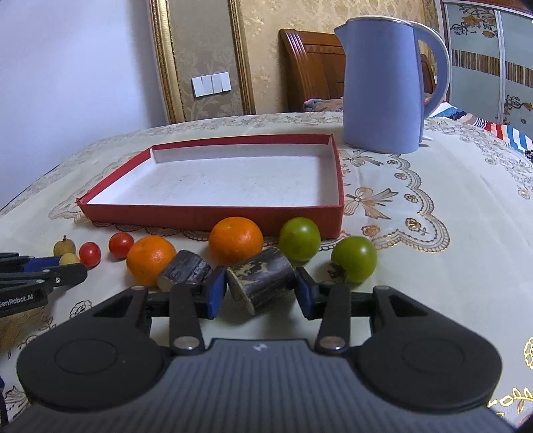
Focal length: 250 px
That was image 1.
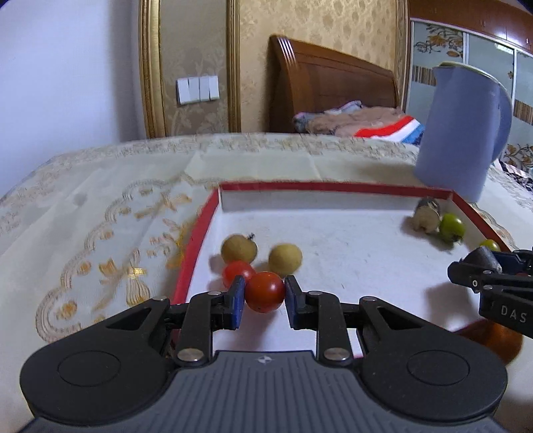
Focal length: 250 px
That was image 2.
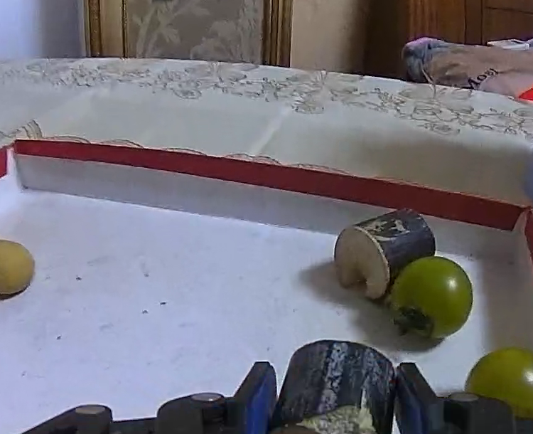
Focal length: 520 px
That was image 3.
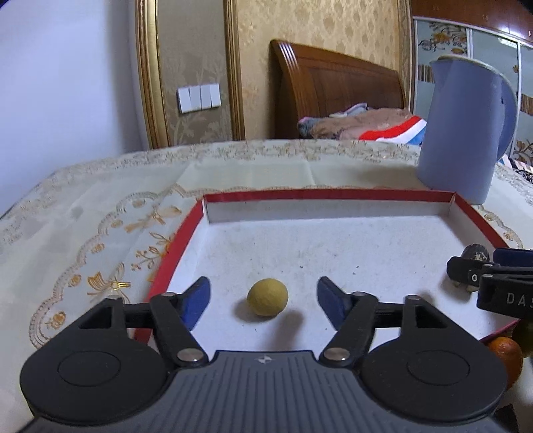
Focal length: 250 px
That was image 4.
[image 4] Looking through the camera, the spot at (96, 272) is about 8.2 inches away.
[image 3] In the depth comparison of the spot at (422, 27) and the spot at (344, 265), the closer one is the spot at (344, 265).
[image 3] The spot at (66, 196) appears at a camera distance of 12.5 inches.
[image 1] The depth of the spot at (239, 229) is 7.4 inches.
